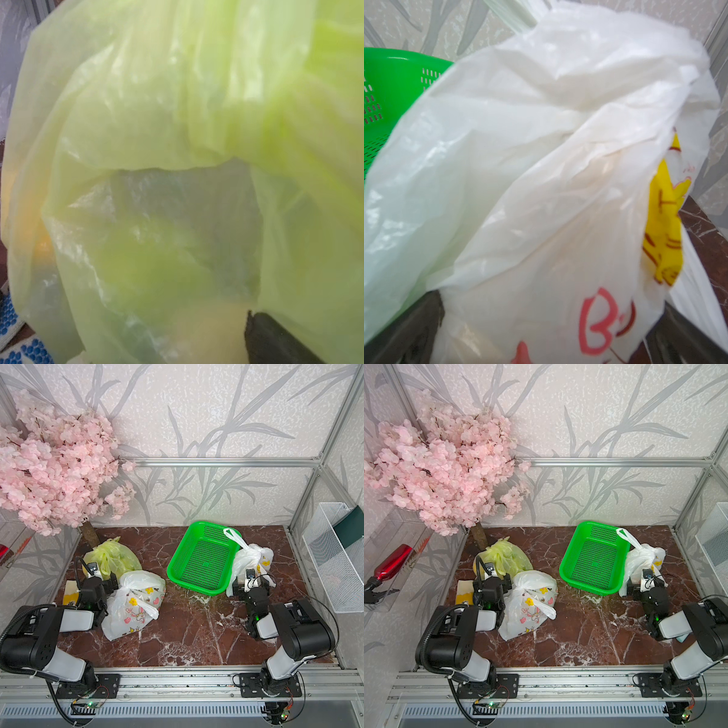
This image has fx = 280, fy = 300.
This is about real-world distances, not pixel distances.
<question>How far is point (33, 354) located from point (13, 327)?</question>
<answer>0.9 inches</answer>
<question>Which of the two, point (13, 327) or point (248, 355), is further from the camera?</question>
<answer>point (13, 327)</answer>
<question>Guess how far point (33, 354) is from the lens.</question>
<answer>5.9 inches</answer>
